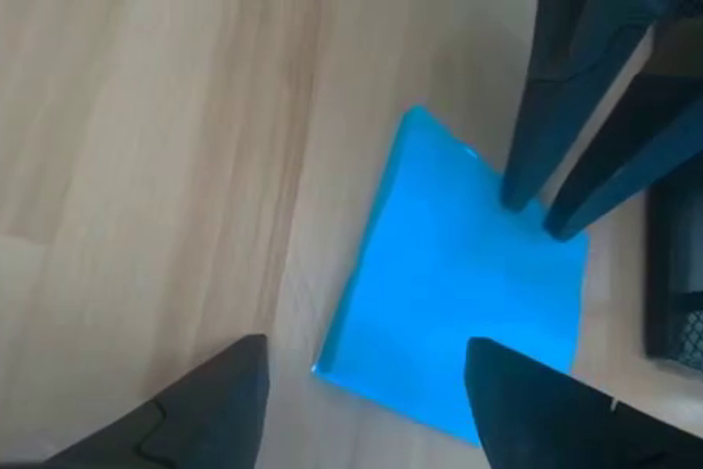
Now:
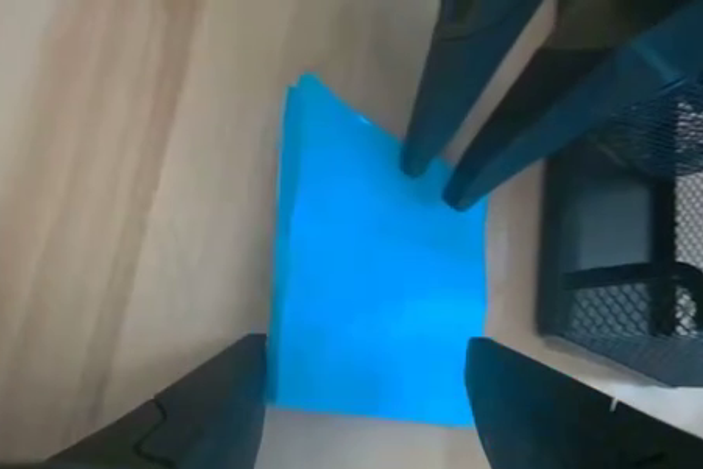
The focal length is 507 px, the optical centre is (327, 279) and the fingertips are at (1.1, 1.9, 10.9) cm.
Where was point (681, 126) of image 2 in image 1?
out of view
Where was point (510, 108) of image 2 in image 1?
[607, 139]
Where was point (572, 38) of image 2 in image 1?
[673, 65]
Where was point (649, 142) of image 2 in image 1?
out of view
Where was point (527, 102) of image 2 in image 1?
[625, 136]
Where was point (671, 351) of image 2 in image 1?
out of view
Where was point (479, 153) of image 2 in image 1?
[578, 187]
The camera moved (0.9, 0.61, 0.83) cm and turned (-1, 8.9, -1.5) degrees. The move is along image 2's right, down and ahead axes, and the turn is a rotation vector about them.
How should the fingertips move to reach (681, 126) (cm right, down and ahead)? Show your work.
Same point in image 1: out of view, so can't triangulate
Depth ≈ 20.9 cm
Right of the camera ≈ 14.8 cm
Down from the camera ≈ -6.4 cm
Offset = (right, down, depth) - fingertips = (14.8, -6.4, 20.9) - (1.1, 1.9, 10.9) = (13.7, -8.3, 10.0) cm
Between the fingers? no
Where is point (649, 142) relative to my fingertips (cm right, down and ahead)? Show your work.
Same point in image 1: out of view, so can't triangulate
Depth ≈ 21.7 cm
Right of the camera = (x - centre x) × depth / focal length = (649 - 327) × 21.7 / 507 = 13.8 cm
Down from the camera = (y - centre y) × depth / focal length = (142 - 279) × 21.7 / 507 = -5.9 cm
Offset = (right, down, depth) - fingertips = (13.8, -5.9, 21.7) - (1.1, 1.9, 10.9) = (12.7, -7.8, 10.8) cm
Between the fingers? no
